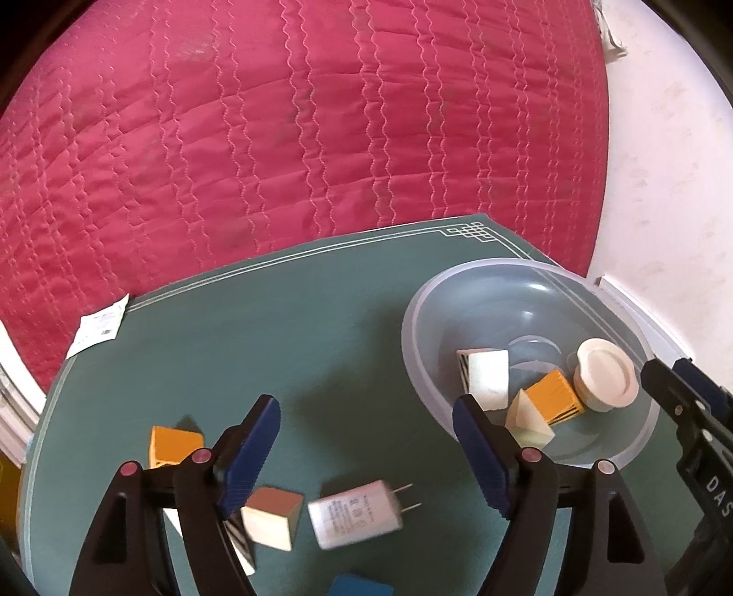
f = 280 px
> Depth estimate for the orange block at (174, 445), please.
153 mm
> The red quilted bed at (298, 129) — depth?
320 mm
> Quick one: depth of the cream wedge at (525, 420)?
137 mm
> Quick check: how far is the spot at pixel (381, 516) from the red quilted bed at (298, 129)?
432 mm
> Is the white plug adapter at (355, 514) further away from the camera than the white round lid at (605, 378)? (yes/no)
no
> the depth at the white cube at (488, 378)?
174 mm
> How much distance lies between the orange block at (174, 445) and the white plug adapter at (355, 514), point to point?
137 mm
